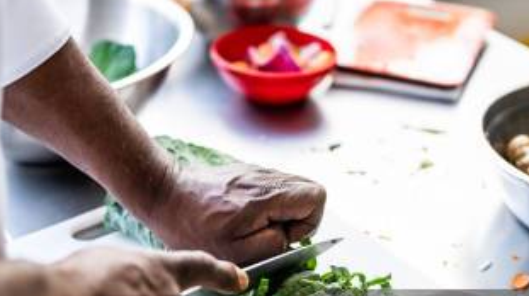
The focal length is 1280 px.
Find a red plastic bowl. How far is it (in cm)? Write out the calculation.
Position in the image: (267, 79)
Edge pixels: (211, 55), (325, 77)
Size in pixels = √((325 - 211)² + (77 - 55)²) = 116 px
Actual size ≈ 13.6 cm
Distance from the camera = focal length × actual size / size in pixels = 1280 × 13.6 / 116 = 150.1 cm
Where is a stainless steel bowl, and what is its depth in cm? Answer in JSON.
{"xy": [119, 26], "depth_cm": 156.9}
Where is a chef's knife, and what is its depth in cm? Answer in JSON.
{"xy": [255, 274], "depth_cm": 117.8}
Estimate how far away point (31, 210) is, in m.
1.350
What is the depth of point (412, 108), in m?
1.527
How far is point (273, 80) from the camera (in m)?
1.481
